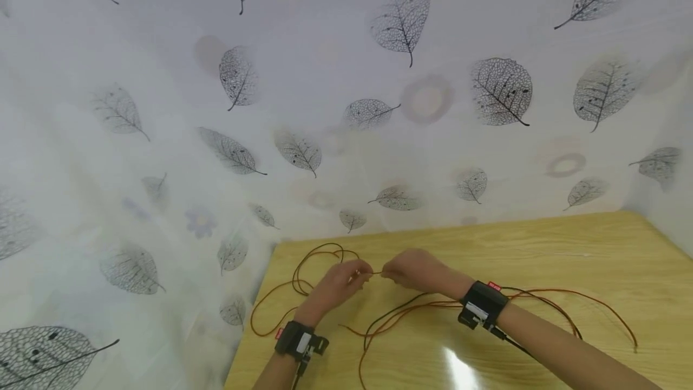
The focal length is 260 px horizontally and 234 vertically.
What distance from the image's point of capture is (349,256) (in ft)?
2.424

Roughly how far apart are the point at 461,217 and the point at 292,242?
51.2 cm

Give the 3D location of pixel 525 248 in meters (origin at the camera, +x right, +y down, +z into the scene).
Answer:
(0.442, 0.148, 0.632)

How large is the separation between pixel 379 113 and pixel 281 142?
8.93 inches

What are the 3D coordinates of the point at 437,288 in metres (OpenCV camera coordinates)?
(0.157, 0.180, 0.443)

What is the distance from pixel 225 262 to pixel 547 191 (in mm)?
829

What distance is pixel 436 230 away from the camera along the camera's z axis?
2.386 ft

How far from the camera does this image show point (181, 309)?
0.496m

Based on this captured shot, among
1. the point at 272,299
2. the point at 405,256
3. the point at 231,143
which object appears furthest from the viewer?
the point at 272,299

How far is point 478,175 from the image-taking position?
60.7 cm

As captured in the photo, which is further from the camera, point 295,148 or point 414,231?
point 414,231

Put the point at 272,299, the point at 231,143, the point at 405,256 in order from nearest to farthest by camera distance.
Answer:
the point at 405,256
the point at 231,143
the point at 272,299

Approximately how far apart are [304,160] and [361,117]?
0.171m

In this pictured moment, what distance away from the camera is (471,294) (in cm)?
40.9

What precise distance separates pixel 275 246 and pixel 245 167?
333mm

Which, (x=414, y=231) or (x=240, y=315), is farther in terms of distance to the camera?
(x=414, y=231)

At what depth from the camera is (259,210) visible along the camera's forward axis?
73.1cm

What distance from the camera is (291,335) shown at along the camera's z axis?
0.433m

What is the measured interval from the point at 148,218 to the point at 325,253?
440 millimetres

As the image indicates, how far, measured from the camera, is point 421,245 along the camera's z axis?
0.698 metres

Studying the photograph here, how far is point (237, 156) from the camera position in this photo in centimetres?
59.5

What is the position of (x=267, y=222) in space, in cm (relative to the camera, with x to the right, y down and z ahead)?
(-23.8, 9.2, 76.7)

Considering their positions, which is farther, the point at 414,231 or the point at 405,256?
the point at 414,231
